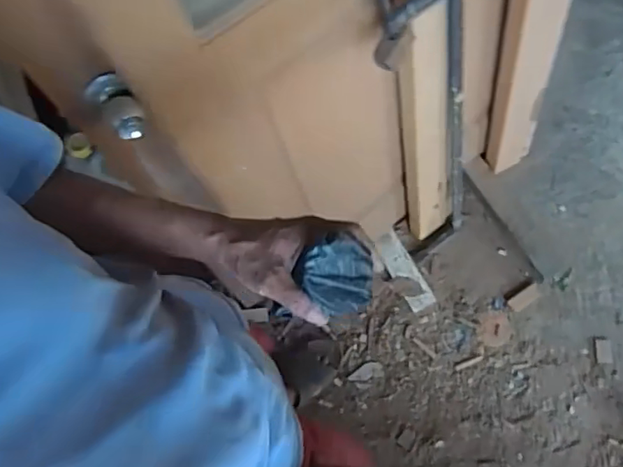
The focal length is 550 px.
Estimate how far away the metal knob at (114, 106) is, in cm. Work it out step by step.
Edge pixels: (92, 79), (143, 137)
True size ≈ 10.0 cm
Apparent size = √((143 - 92)² + (137 - 79)²) = 77 px
Depth = focal length · true size / apparent size = 550 · 10.0 / 77 = 71.4 cm
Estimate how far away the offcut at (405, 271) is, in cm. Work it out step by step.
Edge pixels: (380, 235), (426, 311)
True size ≈ 24.0 cm
Apparent size = √((426 - 380)² + (311 - 235)²) = 89 px
Depth = focal length · true size / apparent size = 550 · 24.0 / 89 = 148.3 cm
